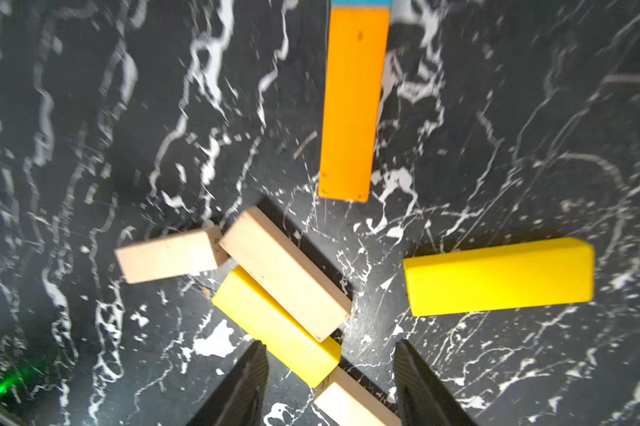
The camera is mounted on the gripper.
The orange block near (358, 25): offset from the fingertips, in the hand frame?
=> Right: 12 mm; up: 113 mm; forward: 77 mm
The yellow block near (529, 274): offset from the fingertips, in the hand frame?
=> Right: 105 mm; up: 5 mm; forward: 39 mm
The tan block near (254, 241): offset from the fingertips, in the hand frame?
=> Left: 48 mm; up: 9 mm; forward: 62 mm
